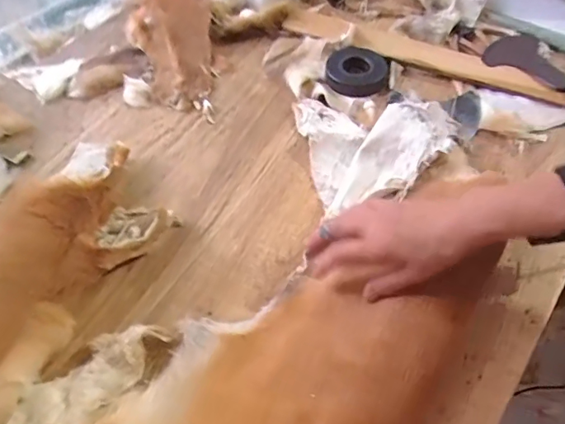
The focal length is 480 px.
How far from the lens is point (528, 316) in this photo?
0.48 m

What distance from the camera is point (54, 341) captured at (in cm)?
46.5

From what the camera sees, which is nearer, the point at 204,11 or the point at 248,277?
the point at 248,277

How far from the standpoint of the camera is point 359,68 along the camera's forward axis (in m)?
0.69

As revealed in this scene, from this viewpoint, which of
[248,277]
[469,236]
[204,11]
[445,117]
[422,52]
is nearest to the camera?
[469,236]

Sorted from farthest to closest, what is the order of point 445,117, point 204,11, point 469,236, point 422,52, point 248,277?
point 204,11 → point 422,52 → point 445,117 → point 248,277 → point 469,236

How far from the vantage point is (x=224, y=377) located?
44.9 centimetres

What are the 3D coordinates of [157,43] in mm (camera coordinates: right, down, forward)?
(-191, -257, 746)

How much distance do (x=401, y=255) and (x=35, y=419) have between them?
0.35 meters

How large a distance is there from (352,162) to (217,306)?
9.35 inches

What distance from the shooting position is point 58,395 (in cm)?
44.9

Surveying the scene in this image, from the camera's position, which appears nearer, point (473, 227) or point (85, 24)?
point (473, 227)

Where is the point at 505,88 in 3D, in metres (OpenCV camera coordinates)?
(0.307, -0.170, 0.656)

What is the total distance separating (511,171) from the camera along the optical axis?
22.96 inches

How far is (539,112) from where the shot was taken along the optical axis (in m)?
0.63

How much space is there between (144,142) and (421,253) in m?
0.40

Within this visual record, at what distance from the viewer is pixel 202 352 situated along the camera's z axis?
46.2cm

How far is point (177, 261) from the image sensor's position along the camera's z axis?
55.0cm

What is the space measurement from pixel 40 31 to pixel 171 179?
1.285ft

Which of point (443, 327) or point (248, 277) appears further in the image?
point (248, 277)

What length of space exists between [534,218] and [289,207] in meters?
0.27

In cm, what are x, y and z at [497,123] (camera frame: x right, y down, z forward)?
(28.0, -11.5, 61.8)

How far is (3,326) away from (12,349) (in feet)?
0.07
